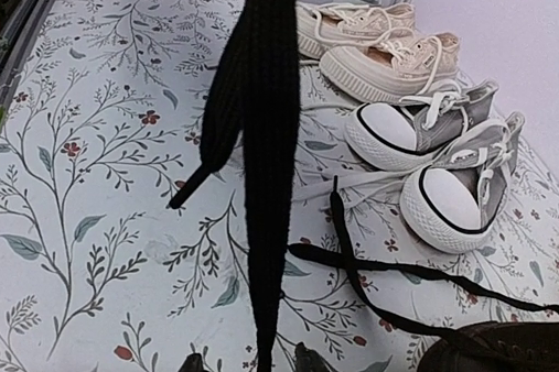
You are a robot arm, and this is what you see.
Prompt: Which is it in the photo: is the shoe at [328, 26] up or down from the flowered table cover at [99, 283]?
Response: up

Prompt: For the flowered table cover at [99, 283] to end up at the shoe at [328, 26], does it shift right or left?
Response: right

Prompt: Moving 0.3 m along the pointing direction, do the gripper's fingertips undershoot the shoe at [328, 26]? Yes or no?
Response: Yes.

Prompt: When the flowered table cover at [99, 283] is the comparison point, does the shoe at [328, 26] sit closer to the camera or farther from it?
Response: farther

